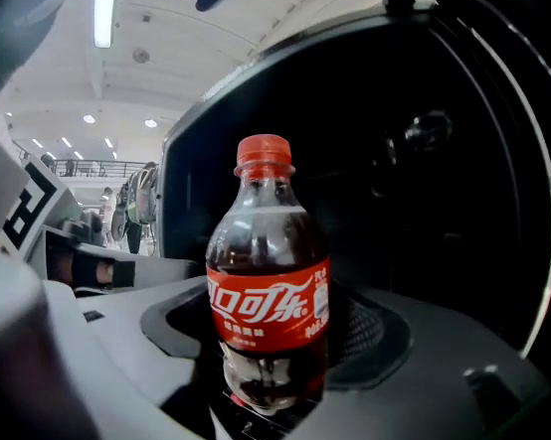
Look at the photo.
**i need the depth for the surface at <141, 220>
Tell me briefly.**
Depth: 79.9 cm.

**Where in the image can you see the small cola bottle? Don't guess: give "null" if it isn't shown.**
<267, 291>

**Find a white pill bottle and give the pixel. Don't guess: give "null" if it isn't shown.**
null

